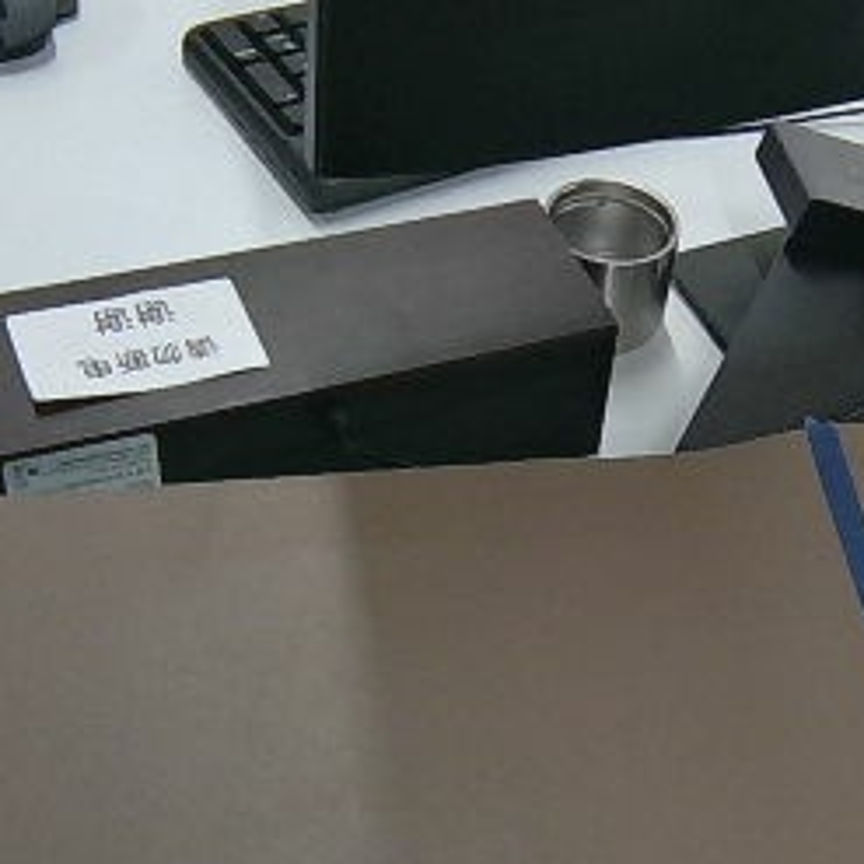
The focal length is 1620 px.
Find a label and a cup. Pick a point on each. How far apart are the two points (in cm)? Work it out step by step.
Label: at (176, 334), depth ≈ 57.0 cm
Cup: at (620, 229), depth ≈ 67.6 cm
Difference across the image ≈ 16.8 cm
Depth difference = 67.6 − 57.0 = 10.6 cm
Straight-line distance = √(difference across the image² + depth difference²) = √(16.8² + 10.6²) = 19.9 cm
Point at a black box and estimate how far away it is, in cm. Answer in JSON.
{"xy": [449, 337], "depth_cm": 58.7}
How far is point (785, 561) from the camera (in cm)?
48.8
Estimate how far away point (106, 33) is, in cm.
79.7
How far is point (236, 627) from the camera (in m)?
0.448
